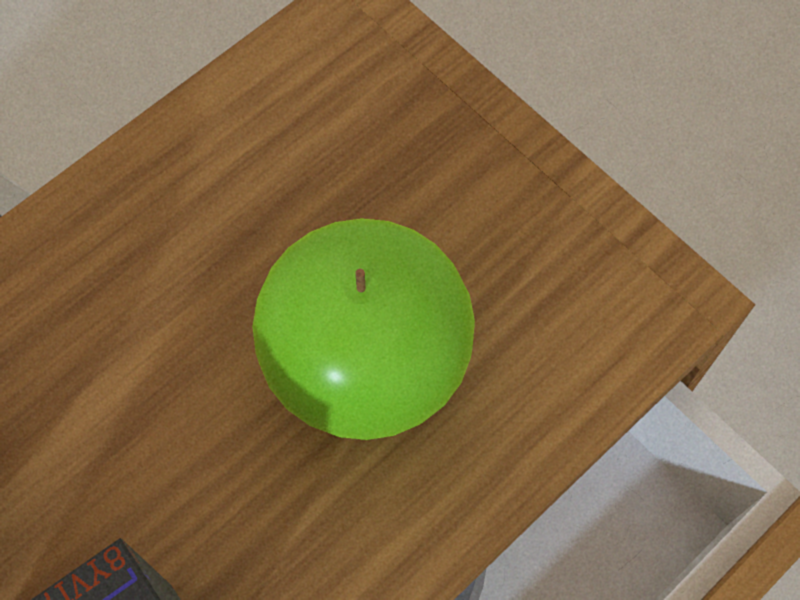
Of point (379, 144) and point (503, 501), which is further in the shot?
point (379, 144)

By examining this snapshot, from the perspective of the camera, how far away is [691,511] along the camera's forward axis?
17.16 inches

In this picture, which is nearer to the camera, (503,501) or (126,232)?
(503,501)

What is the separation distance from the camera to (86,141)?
5.701 feet

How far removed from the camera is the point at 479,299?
382 millimetres

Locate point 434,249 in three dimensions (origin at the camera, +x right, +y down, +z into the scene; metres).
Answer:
(0.010, -0.014, 0.336)

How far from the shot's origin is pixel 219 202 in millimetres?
396

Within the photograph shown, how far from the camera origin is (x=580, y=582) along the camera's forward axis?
1.397ft

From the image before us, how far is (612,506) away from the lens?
1.432ft

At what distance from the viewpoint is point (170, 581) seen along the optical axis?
1.136ft

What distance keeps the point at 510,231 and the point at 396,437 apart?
0.081 metres

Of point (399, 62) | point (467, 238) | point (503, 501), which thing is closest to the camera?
point (503, 501)

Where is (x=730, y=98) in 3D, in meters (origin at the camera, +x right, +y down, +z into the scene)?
(0.499, -0.305, 1.768)

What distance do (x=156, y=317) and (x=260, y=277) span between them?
36 millimetres

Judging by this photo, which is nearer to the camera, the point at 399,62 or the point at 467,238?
the point at 467,238

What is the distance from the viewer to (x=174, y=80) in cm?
178.0

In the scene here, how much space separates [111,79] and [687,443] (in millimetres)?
1521

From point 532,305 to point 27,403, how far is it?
0.164 meters

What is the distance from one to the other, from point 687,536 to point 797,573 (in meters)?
1.162

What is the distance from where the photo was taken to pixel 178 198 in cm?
39.6

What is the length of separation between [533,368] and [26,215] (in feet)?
0.580

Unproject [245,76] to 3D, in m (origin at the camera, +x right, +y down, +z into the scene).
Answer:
(-0.055, -0.079, 0.415)

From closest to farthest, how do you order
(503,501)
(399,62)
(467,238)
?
(503,501)
(467,238)
(399,62)
